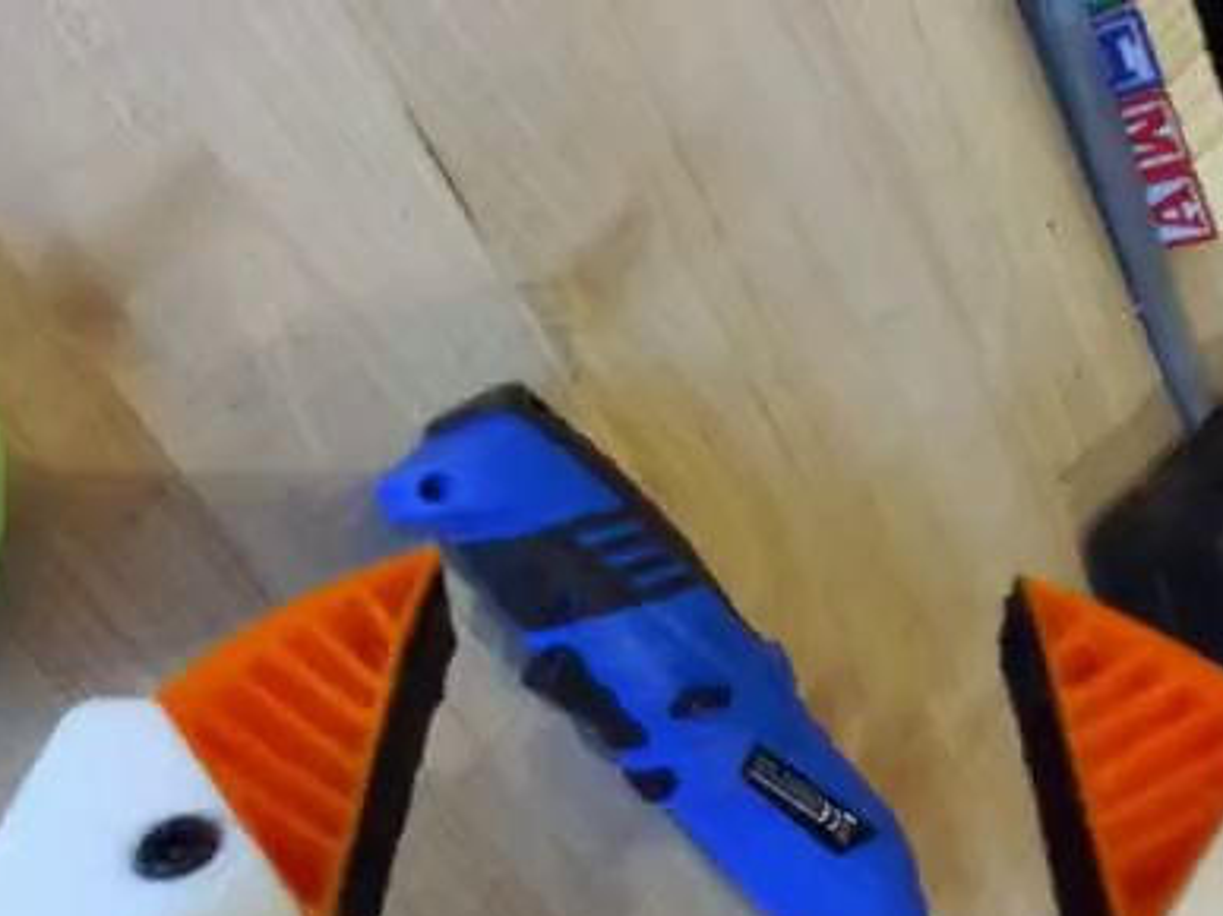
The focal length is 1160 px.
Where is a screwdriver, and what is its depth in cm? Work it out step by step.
Location: (643, 683)
Edges: (608, 755), (751, 630)
Apparent span = sqrt((751 - 608)^2 + (755 - 630)^2) = 190 px
Actual span: about 4.7 cm
Distance from the camera = focal length * actual span / apparent span = 1160 * 4.7 / 190 = 28.7 cm
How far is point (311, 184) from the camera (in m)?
0.257
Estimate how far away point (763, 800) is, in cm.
29.2
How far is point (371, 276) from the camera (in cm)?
26.6
